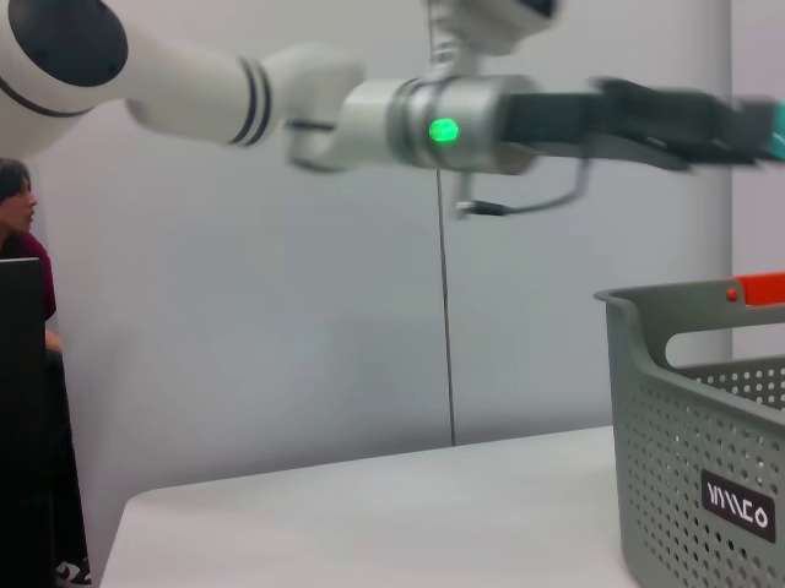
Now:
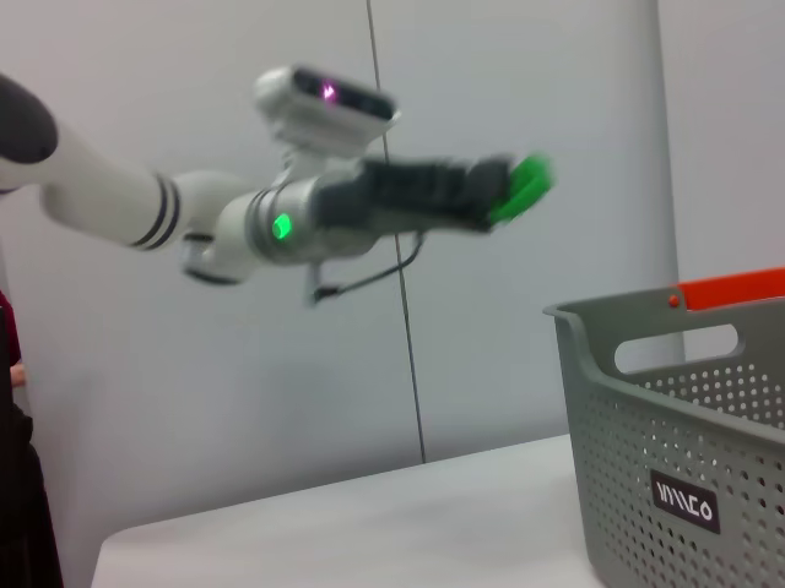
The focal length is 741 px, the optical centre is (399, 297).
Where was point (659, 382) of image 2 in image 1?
[710, 379]
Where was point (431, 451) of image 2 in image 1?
[461, 434]
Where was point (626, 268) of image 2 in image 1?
[677, 260]
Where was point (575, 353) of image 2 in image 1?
[627, 342]
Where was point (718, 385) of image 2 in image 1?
[771, 386]
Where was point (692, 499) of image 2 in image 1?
[746, 503]
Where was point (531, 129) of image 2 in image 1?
hidden
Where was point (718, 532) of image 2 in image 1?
[772, 540]
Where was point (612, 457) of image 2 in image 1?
[659, 454]
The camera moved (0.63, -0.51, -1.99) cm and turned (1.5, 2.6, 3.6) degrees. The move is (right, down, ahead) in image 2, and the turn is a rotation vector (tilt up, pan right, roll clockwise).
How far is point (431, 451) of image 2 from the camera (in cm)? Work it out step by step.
Match in image 1: (461, 434)
Lens distortion: small
Without the rotation = (461, 434) rotated by (-1.5, -2.6, -3.6) degrees = (437, 451)
Shift in x = 437 - 431 = 6 px, too small to triangulate
Depth by eye ≈ 87.5 cm
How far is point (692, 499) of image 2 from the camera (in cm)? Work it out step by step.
Match in image 1: (746, 503)
Lens distortion: small
Without the rotation = (746, 503) rotated by (-1.5, -2.6, -3.6) degrees = (721, 499)
Shift in x = 721 - 692 = 29 px
Pixels from centre = 721 - 399 = 322 px
Depth = (focal length × move right - pixels from centre × move ahead) / shift = (741 × 0.63 - 322 × (-1.99)) / 29 = (466.83 - (-640.78)) / 29 = 1107.61 / 29 = 38.2 cm
